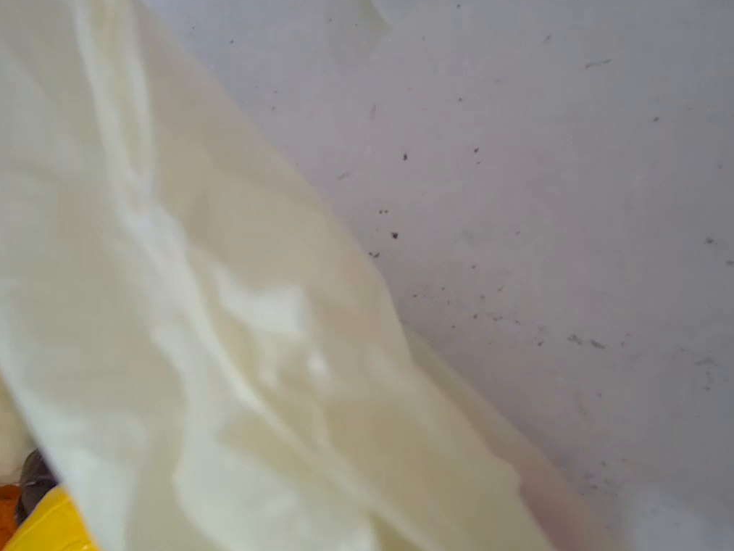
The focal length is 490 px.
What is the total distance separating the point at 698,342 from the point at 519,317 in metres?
0.05

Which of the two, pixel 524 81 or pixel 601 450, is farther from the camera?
pixel 524 81

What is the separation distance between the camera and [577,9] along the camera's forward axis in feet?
0.63

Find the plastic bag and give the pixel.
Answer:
[143,268]

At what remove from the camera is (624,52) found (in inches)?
7.22

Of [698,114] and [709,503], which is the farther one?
[698,114]

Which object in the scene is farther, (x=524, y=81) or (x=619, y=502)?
(x=524, y=81)

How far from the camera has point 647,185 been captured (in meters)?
0.17

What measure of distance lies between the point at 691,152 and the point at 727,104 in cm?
1.5

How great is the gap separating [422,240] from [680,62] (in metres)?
0.09

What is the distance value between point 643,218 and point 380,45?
119mm

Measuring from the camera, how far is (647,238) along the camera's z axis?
16.6cm

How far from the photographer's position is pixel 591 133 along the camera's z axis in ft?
0.59

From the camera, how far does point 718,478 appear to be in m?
0.14

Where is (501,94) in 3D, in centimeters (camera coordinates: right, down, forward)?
(4.6, -5.8, 19.5)

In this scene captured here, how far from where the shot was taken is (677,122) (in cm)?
17.2

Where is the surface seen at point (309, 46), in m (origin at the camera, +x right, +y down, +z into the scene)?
(-0.029, -0.094, 0.233)

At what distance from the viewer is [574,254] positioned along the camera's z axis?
172mm
